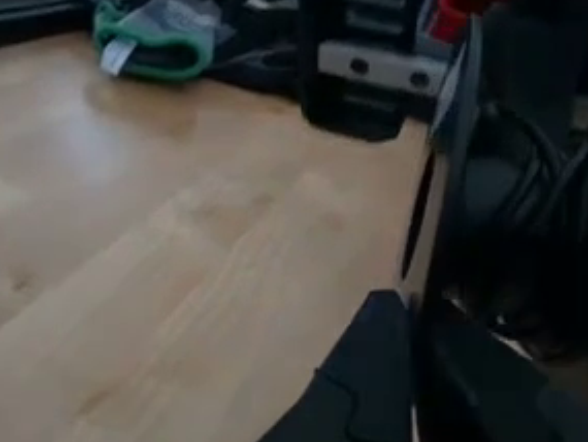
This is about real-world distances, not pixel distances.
spatial distance pixel (178,246) to pixel (128,71)	19.3cm.
spatial distance pixel (337,186) to pixel (448,306)	33.4cm.
spatial distance pixel (393,327) to pixel (265,248)	25.5cm.
depth reading for pixel (576,93)	17.7cm.
